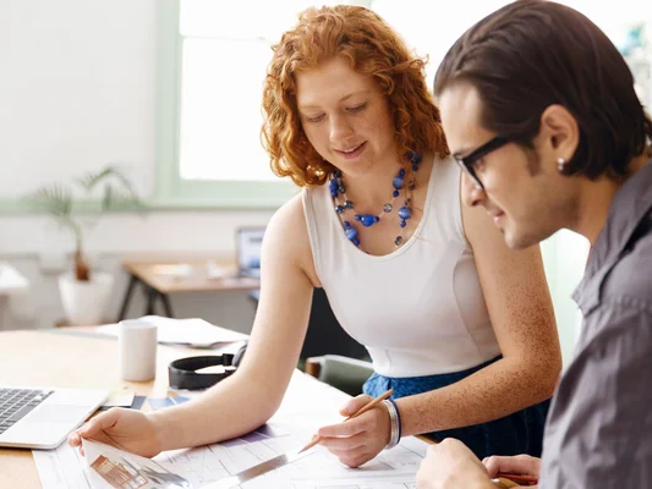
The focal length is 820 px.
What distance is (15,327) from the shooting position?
4.18 meters

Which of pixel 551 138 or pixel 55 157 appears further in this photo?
pixel 55 157

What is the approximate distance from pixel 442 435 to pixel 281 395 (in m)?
0.30

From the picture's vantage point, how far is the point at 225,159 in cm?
460

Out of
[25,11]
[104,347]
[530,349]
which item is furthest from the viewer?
[25,11]

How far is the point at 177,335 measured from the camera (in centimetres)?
201

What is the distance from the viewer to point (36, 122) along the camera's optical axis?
4078mm

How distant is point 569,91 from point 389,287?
28.6 inches

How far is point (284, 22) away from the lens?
4.59m

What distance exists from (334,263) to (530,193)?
71cm

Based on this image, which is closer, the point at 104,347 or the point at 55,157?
the point at 104,347

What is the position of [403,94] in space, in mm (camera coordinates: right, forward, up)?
(135, 1445, 263)

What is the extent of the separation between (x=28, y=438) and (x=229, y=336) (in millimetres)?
826

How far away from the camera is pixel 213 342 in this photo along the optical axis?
6.40 ft

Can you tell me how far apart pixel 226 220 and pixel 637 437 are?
393 centimetres

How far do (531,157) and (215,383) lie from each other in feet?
3.19

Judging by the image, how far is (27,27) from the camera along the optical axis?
157 inches

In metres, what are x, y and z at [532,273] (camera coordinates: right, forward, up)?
(0.34, 1.35, -0.05)

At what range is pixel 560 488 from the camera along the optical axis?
2.54ft

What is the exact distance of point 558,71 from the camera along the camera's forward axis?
0.78 meters

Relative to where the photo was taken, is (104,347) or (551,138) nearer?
(551,138)

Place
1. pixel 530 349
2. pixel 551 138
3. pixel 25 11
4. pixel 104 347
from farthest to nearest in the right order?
pixel 25 11
pixel 104 347
pixel 530 349
pixel 551 138

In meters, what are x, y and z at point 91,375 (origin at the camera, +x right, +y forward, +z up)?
(-0.48, 1.67, -0.27)
